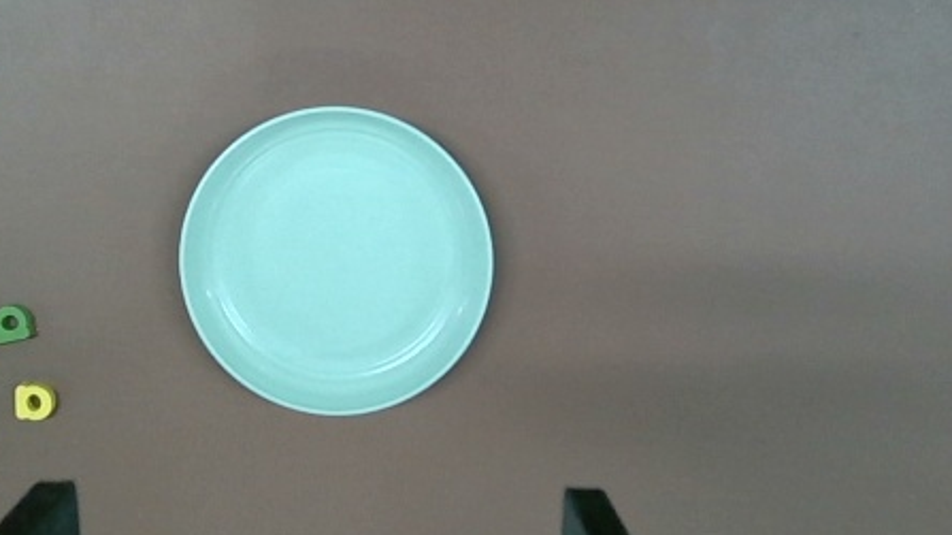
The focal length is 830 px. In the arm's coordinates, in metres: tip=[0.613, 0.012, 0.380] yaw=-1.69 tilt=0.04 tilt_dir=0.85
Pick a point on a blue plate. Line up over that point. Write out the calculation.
Blue plate: at (337, 265)
Where the gripper would land: (377, 242)
Gap right in the image ≈ -0.026 m
Gap up in the image ≈ -0.015 m
Image right, in the arm's axes = (cos(yaw), sin(yaw)) = (cos(-1.69), sin(-1.69)) = (-0.119, -0.993)
Image up, in the arm's axes = (-sin(yaw), cos(yaw)) = (0.993, -0.119)
Move = gap right · image right + gap up · image up = -0.026 · (-0.119, -0.993) + (-0.015) · (0.993, -0.119) = (-0.012, 0.028) m
Target = tip + move = (0.613, 0.012) + (-0.012, 0.028) = (0.601, 0.040) m
Length of the move = √((-0.012)² + 0.028²) = 0.030 m
Lined up already (within 0.02 m)? 0.030 ≥ 0.02, so no
